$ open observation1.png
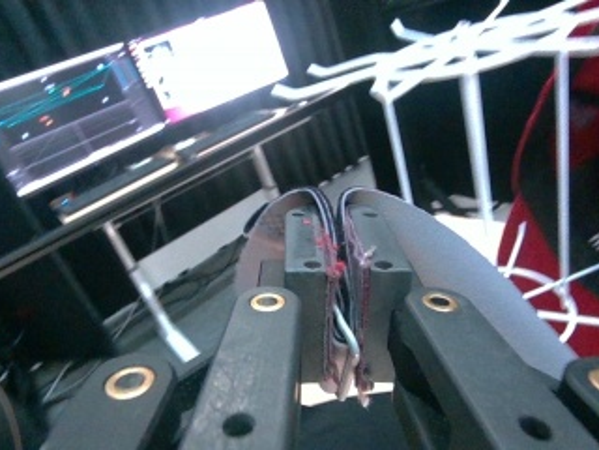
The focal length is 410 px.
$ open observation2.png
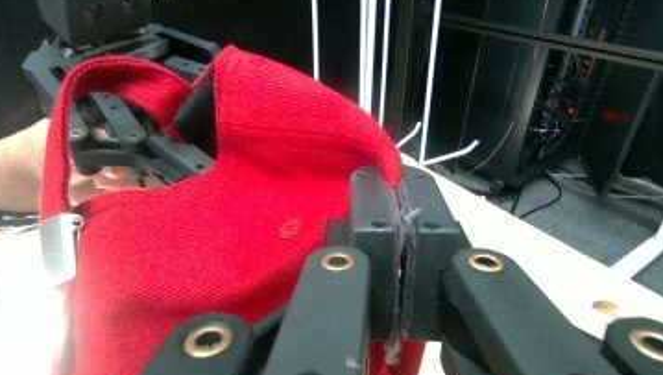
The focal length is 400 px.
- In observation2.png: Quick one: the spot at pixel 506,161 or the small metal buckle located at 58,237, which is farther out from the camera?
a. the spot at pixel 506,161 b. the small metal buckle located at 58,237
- a. the spot at pixel 506,161
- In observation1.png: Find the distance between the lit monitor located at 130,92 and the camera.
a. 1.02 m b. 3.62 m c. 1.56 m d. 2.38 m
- c. 1.56 m
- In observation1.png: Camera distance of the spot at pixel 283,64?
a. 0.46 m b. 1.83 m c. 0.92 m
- b. 1.83 m
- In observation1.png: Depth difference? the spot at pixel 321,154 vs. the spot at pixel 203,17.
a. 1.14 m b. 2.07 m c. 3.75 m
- a. 1.14 m
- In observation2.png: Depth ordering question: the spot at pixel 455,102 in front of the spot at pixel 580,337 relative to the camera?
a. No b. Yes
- a. No
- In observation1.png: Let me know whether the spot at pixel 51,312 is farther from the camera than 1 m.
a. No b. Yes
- b. Yes
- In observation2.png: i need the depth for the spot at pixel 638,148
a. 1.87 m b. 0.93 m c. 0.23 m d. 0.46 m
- a. 1.87 m
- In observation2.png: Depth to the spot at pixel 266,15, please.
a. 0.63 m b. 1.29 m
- b. 1.29 m
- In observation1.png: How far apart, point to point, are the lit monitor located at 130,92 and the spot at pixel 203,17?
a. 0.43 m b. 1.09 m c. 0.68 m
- a. 0.43 m
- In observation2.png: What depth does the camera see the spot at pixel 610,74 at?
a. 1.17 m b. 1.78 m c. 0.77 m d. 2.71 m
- b. 1.78 m
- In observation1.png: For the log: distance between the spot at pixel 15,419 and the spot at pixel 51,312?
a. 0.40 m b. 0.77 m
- a. 0.40 m
